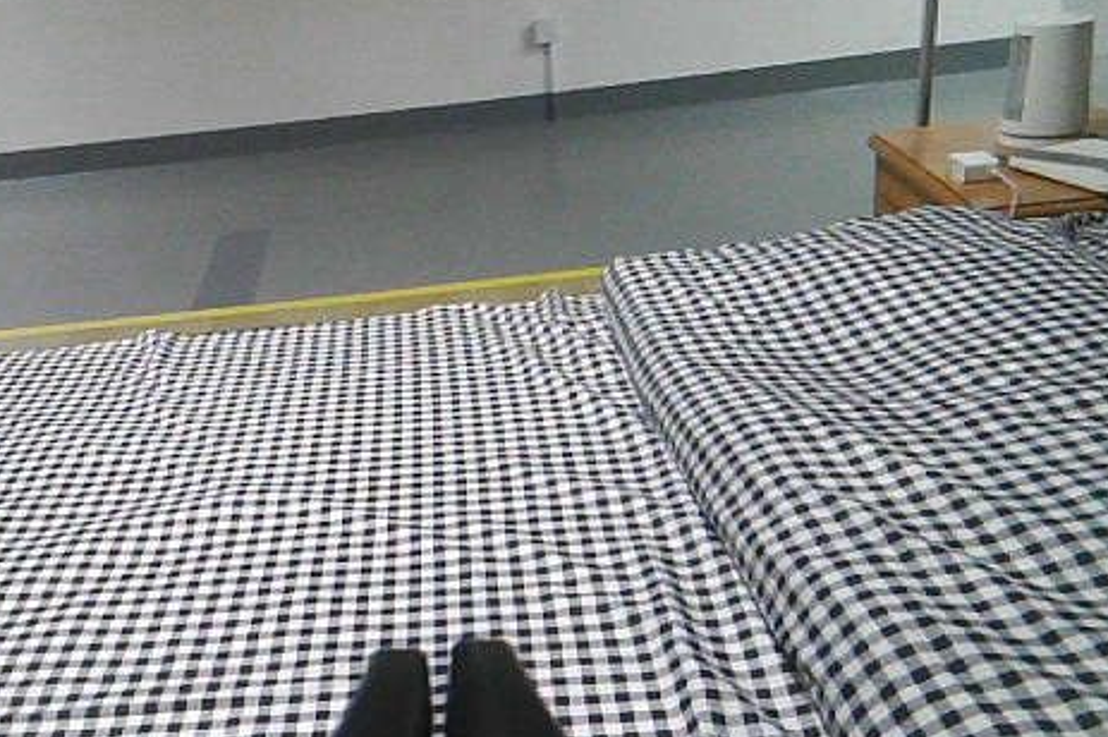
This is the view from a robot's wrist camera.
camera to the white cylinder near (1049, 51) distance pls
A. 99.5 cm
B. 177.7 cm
B.

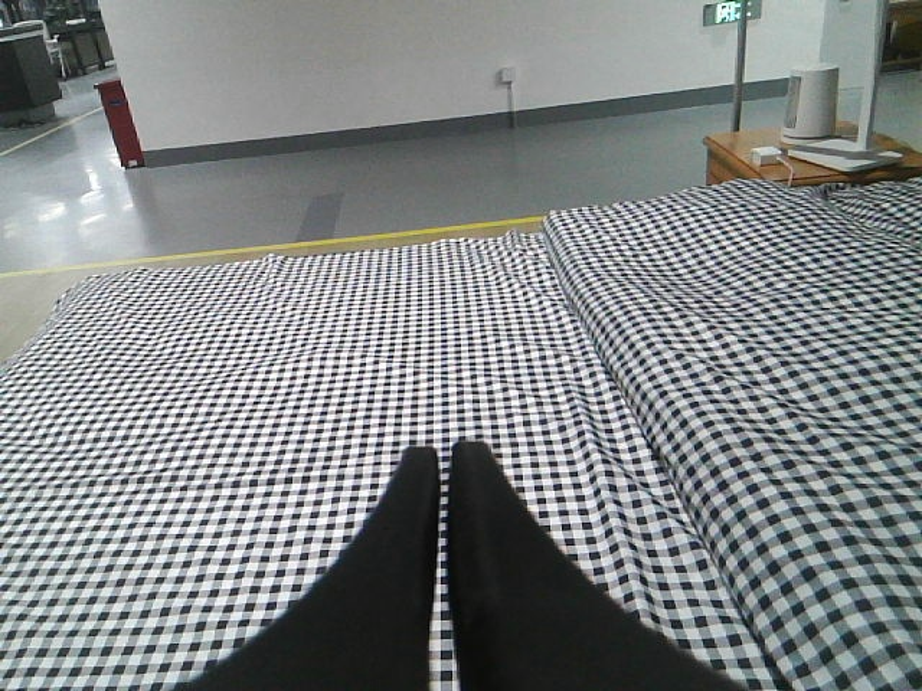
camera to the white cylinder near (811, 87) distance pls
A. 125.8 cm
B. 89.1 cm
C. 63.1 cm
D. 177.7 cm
D.

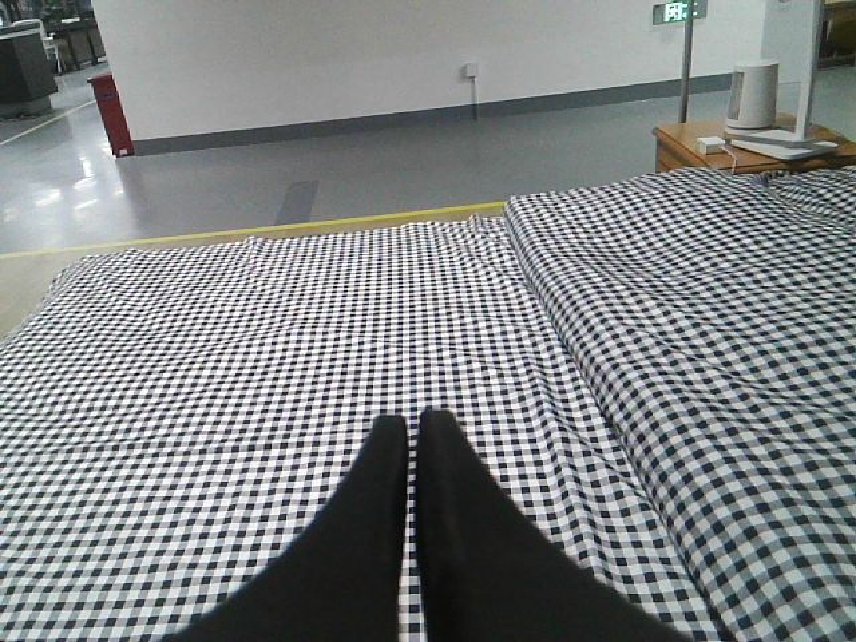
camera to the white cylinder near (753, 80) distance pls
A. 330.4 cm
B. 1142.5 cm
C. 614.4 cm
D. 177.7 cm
D.

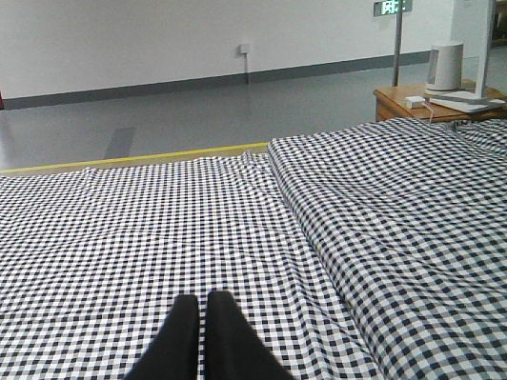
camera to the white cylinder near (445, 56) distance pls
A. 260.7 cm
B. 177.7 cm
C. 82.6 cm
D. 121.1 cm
B.

